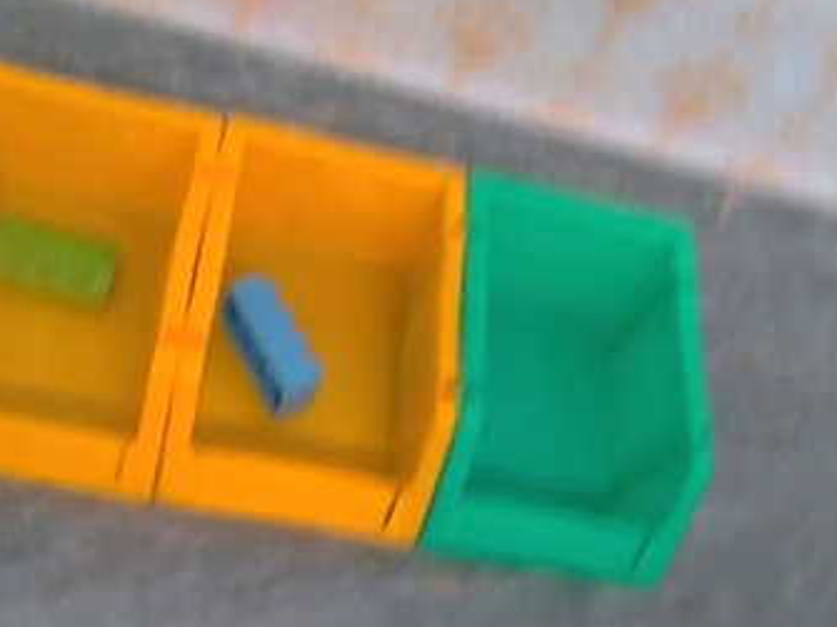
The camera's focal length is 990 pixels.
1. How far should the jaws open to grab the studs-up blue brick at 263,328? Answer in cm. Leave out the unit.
3.2
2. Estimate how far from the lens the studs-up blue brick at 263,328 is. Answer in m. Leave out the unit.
0.475
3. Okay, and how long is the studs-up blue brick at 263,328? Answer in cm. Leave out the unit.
7.0
